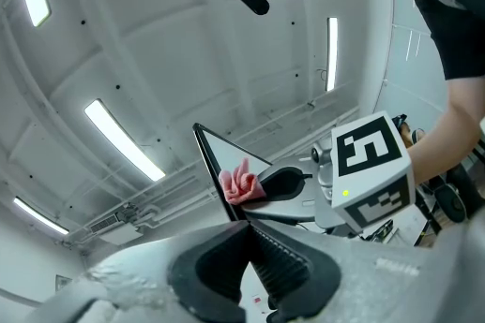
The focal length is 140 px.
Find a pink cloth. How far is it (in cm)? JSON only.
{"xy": [242, 187], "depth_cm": 17.8}
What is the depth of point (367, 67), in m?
2.00
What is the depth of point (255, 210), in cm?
17.1
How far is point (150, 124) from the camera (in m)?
1.94
